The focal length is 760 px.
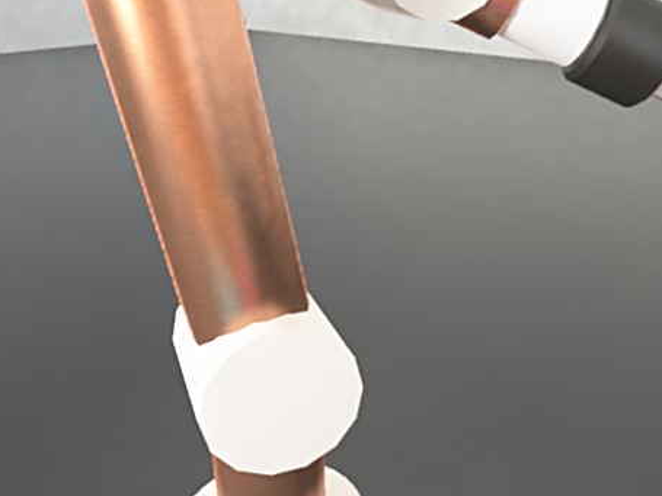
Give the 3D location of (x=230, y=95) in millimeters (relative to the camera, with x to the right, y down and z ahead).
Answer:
(-45, -70, 356)

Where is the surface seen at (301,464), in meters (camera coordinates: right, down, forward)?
(-0.016, 0.120, 0.420)

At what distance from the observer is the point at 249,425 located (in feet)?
1.314

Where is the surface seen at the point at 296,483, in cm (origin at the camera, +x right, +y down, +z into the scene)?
(-2.0, 13.7, 44.2)

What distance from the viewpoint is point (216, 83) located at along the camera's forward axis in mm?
351

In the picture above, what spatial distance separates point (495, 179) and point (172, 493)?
2.872 ft

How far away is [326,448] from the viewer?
1.383ft

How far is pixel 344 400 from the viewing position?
0.414 metres

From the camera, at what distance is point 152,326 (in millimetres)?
806

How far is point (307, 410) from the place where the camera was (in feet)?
1.341

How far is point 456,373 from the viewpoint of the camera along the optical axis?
0.698 m

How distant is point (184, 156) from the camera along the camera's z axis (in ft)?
1.176

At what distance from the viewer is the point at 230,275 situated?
15.13 inches
